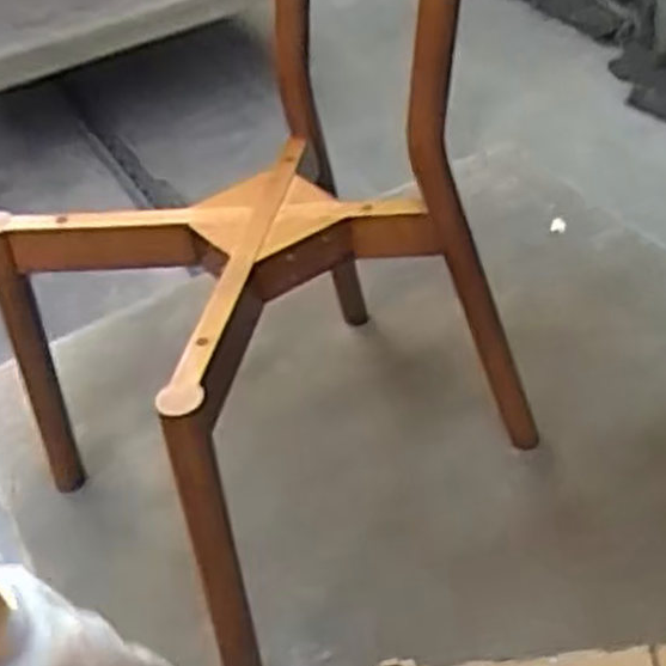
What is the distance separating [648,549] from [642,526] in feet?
0.100

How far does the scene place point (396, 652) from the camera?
1.073 metres

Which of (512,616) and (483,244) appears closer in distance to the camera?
(512,616)

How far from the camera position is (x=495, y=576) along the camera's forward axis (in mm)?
1098

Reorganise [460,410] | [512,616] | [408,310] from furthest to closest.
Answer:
[408,310]
[460,410]
[512,616]

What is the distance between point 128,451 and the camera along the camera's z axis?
4.616 feet

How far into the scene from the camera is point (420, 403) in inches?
50.27

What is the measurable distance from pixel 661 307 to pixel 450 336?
332 millimetres

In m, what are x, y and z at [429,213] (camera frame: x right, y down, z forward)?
(0.103, -0.127, 1.000)

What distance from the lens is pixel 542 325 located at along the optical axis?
1.434 meters

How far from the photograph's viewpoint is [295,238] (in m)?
0.998

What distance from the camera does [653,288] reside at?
56.69 inches

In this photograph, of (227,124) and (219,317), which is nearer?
(219,317)

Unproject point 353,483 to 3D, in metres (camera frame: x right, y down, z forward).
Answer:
(0.026, 0.185, 1.183)

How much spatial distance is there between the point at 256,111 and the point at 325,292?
1.325m

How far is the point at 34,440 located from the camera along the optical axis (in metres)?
1.401

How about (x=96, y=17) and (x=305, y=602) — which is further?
(x=96, y=17)

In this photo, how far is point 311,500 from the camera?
1189mm

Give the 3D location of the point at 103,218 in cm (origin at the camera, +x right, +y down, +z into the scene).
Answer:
(-23.7, -12.0, 103.0)

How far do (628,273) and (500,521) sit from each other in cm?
52.4

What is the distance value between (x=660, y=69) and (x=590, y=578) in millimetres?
1656

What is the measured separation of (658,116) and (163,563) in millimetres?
1729

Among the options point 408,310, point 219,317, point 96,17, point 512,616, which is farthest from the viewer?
point 96,17
